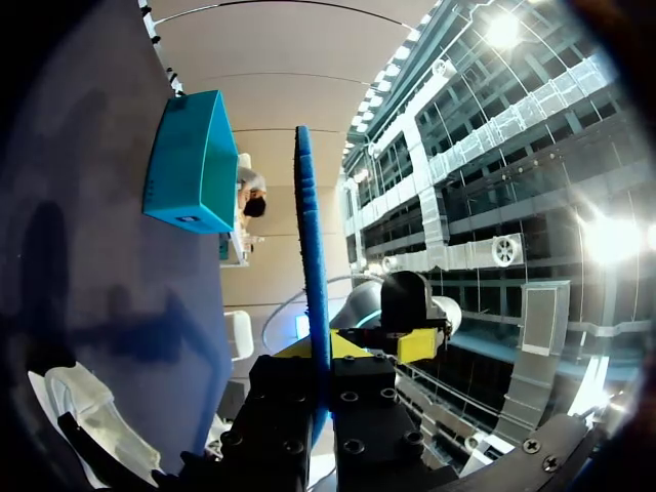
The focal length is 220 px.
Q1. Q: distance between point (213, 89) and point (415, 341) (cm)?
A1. Roughly 223.8 cm.

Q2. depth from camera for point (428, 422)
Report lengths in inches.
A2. That's 172.6 in.

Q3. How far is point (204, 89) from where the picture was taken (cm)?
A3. Looks like 132.7 cm.

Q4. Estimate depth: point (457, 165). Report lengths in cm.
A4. Somewhere near 356.1 cm.

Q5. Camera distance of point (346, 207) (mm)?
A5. Maybe 7321 mm.

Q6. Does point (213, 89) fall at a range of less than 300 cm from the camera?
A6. yes

